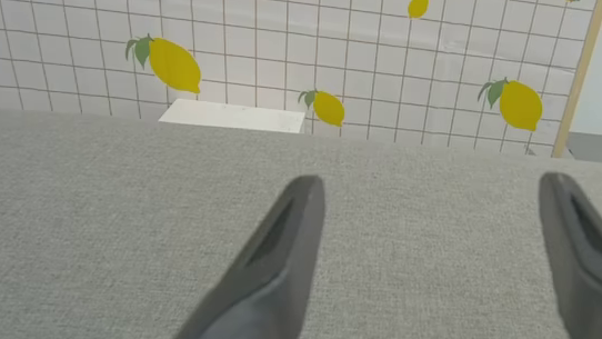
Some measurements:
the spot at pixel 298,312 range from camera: 8.7 cm
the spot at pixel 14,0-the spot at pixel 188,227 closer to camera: The spot at pixel 188,227
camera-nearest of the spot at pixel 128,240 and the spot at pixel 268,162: The spot at pixel 128,240
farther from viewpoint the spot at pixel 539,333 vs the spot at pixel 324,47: The spot at pixel 324,47
